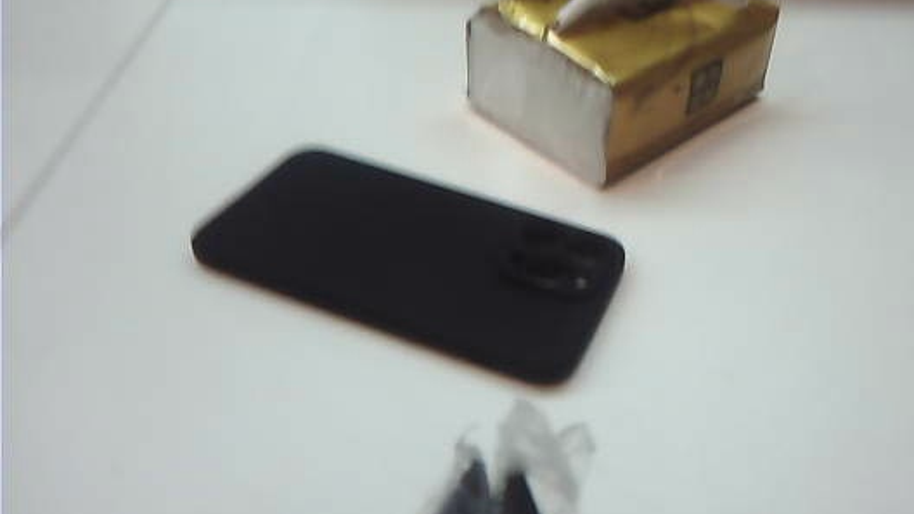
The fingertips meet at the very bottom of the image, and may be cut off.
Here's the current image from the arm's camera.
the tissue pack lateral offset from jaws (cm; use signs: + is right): 2.3
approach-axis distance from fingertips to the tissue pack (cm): 25.1
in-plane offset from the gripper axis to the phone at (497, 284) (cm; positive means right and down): [-2.0, 10.2]
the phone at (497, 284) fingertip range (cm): 20.8
